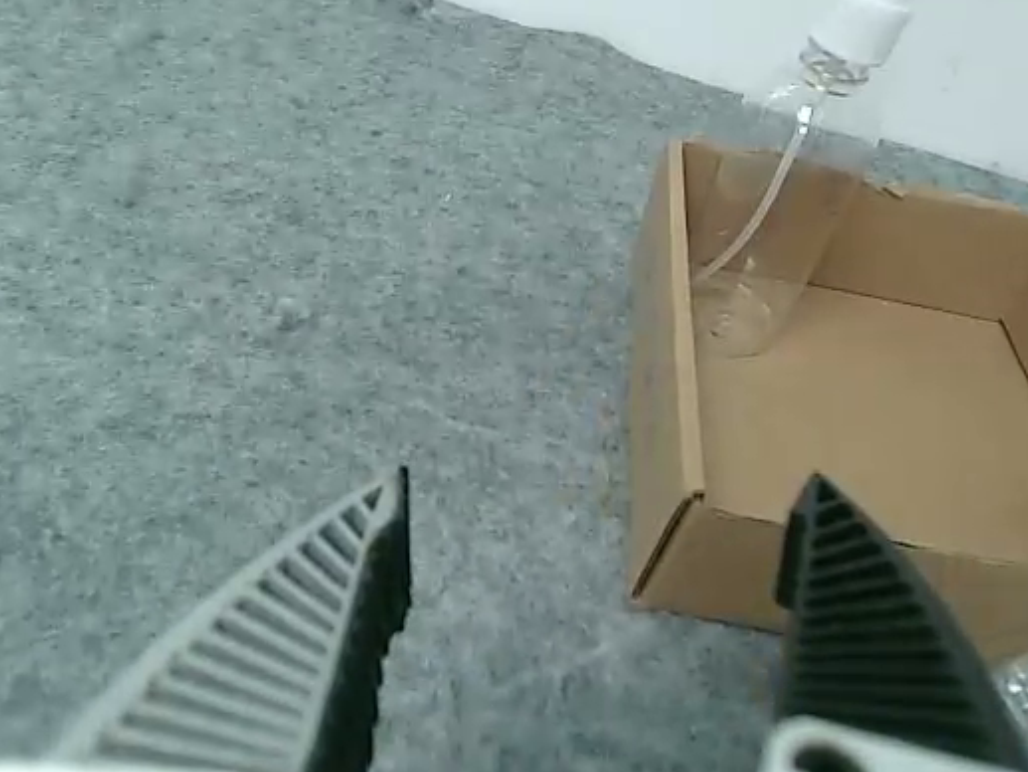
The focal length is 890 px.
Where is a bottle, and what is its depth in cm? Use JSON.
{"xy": [780, 195], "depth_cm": 27.7}
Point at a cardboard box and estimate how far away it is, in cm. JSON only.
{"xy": [961, 367], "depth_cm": 32.3}
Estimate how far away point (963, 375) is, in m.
0.320
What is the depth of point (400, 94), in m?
0.394
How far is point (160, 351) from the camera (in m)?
0.263
